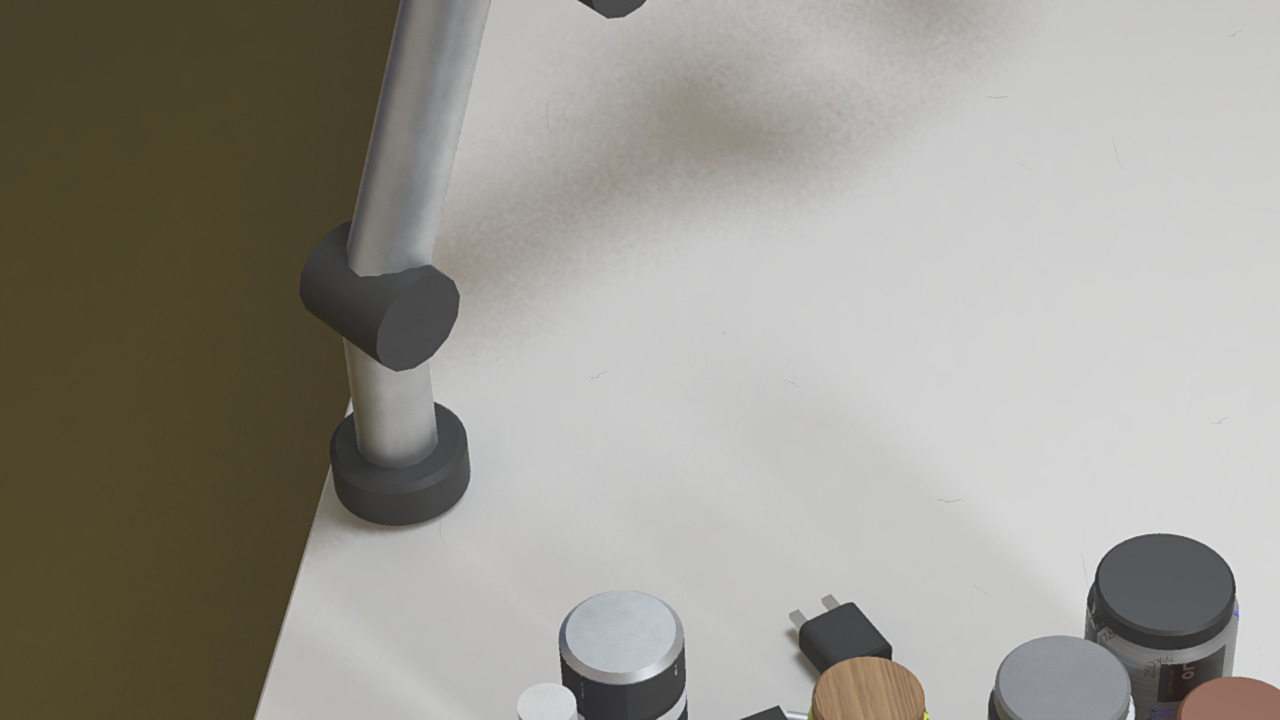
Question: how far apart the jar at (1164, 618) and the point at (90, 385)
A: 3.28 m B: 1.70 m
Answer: B: 1.70 m

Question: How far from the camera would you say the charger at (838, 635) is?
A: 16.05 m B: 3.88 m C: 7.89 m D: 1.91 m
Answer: D: 1.91 m

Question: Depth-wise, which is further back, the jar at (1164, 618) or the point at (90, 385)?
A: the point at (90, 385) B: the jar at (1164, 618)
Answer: A: the point at (90, 385)

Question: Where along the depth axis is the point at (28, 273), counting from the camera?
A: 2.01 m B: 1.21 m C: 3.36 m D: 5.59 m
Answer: C: 3.36 m

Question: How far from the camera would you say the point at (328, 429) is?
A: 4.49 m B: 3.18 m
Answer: B: 3.18 m

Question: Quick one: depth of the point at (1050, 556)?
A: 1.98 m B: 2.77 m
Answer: A: 1.98 m

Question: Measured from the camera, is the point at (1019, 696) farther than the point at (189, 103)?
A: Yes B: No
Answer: B: No

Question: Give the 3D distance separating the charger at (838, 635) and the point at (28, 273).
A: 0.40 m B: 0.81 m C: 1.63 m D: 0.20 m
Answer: C: 1.63 m

